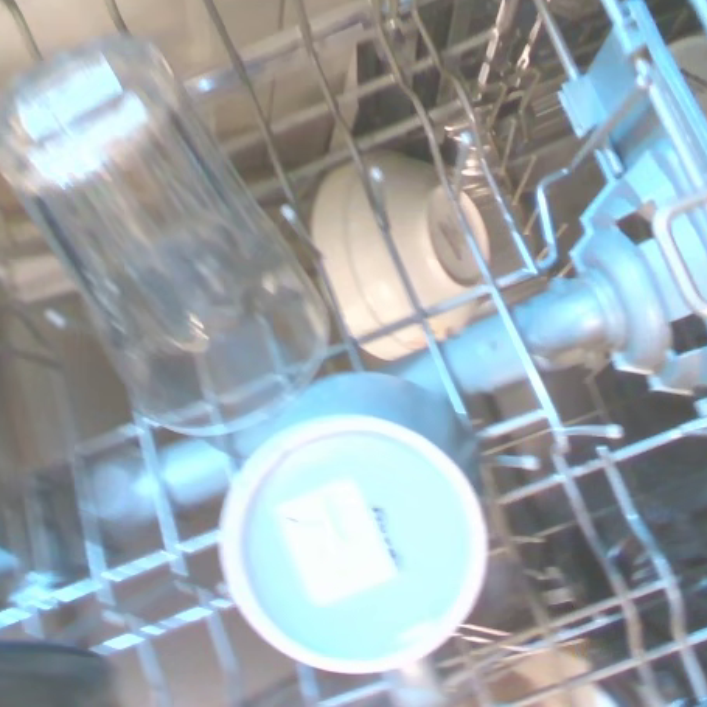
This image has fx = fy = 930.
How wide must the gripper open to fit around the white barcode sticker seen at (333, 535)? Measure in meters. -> 0.03
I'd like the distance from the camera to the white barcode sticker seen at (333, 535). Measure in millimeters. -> 274
